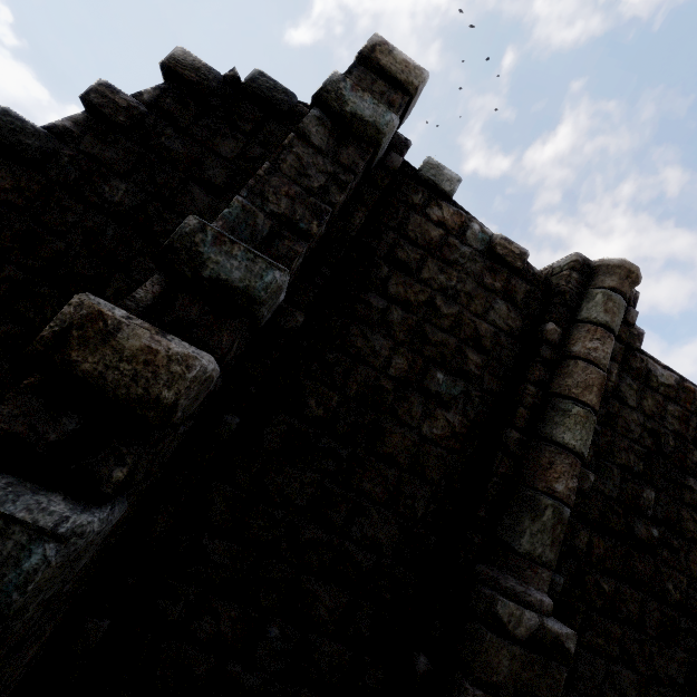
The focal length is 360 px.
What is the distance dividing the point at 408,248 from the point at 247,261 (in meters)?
2.91

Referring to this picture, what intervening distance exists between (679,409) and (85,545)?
7681 mm

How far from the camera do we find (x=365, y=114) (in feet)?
12.2

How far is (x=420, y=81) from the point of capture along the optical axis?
4172 millimetres

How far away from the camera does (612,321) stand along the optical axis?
16.3 ft

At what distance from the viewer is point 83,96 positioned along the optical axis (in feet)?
13.3

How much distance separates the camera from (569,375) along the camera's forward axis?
4.70 metres

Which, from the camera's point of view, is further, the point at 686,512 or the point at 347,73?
the point at 686,512

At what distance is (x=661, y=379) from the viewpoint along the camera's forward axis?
575cm

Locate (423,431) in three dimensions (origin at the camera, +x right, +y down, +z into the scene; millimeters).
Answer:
(947, 1046, 4525)

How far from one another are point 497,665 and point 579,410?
287cm

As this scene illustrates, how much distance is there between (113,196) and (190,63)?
205cm

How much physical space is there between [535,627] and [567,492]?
4.69ft

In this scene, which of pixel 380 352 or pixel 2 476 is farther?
pixel 380 352

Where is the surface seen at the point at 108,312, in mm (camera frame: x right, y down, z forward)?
(-1294, -192, 1920)

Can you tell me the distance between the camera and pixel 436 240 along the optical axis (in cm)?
514

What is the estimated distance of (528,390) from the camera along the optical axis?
4723mm

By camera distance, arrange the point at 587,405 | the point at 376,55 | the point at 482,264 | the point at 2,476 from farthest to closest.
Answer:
the point at 482,264 > the point at 587,405 > the point at 376,55 > the point at 2,476

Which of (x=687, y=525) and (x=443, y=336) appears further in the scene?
(x=687, y=525)

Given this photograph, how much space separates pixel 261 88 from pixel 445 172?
278 cm

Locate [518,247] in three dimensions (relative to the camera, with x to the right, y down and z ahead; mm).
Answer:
(2563, -1533, 5404)

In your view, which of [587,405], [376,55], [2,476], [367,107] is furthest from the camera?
[587,405]

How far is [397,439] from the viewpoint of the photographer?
441 cm
